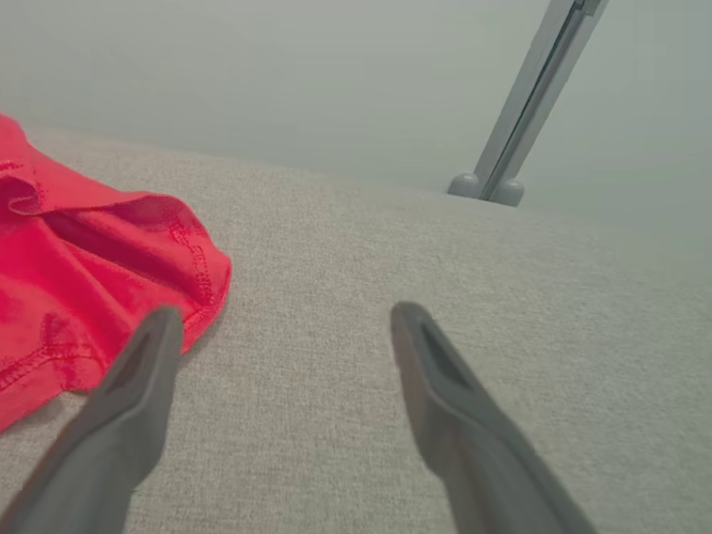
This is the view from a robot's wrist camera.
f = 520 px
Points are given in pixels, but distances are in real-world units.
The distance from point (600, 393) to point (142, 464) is 9.2 in.
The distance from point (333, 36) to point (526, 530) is 25.5 in.
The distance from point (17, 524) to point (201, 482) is 4.6 in.
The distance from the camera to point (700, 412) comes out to 10.5 in.
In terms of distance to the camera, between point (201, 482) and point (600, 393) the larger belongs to point (600, 393).
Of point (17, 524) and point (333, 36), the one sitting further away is point (333, 36).
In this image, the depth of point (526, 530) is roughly 2.5 in.
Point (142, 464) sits 3.1 in from the camera.
